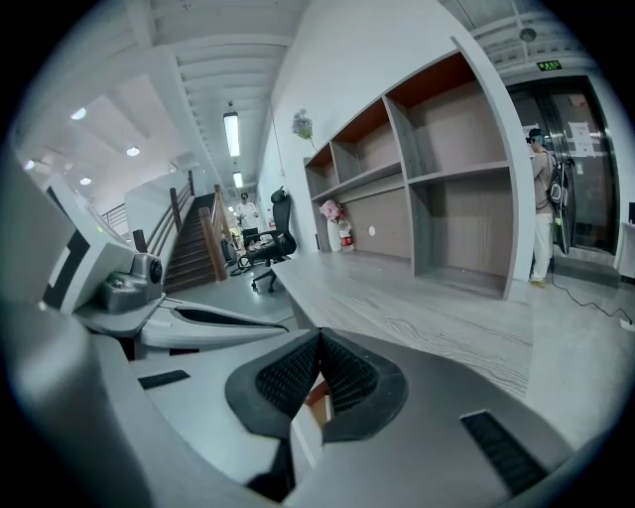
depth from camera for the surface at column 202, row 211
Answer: 7 feet.
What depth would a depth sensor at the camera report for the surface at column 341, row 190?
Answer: 2 feet.
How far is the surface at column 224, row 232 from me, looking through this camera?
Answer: 11 feet.
